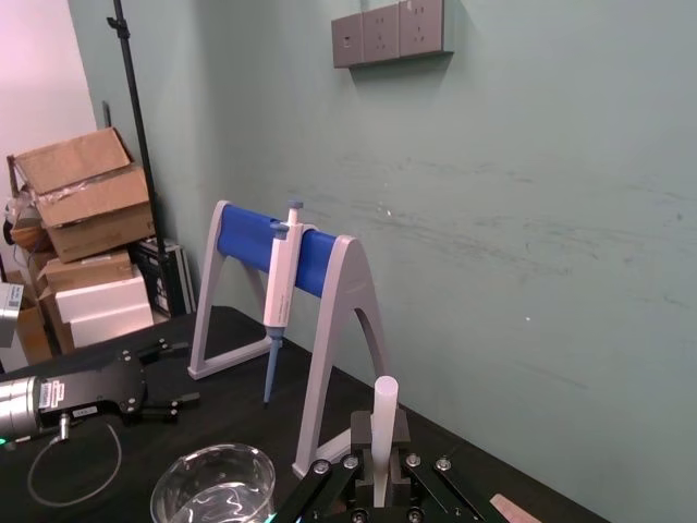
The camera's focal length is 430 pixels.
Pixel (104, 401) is 0.12 m above the table.
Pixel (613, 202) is 0.27 m above the table.
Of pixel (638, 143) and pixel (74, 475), pixel (638, 143) is higher.
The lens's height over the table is 0.39 m.
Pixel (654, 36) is 0.48 m above the table.
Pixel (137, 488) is 0.00 m above the table.
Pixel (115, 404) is 0.11 m above the table.
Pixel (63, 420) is 0.11 m above the table.
